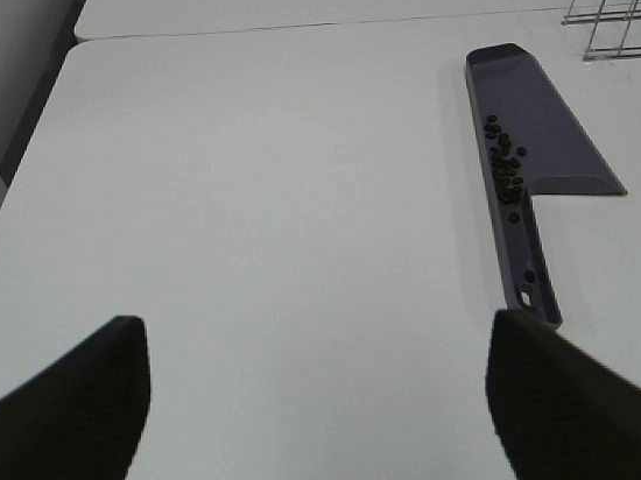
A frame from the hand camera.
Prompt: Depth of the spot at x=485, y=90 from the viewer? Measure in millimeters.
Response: Around 590 millimeters

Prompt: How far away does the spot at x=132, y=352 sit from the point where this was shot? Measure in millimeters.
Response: Around 109 millimeters

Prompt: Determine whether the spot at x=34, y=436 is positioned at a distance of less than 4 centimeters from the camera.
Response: No

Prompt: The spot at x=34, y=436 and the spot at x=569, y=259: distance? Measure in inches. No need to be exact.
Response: Around 17 inches

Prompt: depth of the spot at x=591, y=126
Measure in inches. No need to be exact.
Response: Around 22 inches

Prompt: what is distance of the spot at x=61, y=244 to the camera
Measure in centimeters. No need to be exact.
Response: Around 49 centimeters

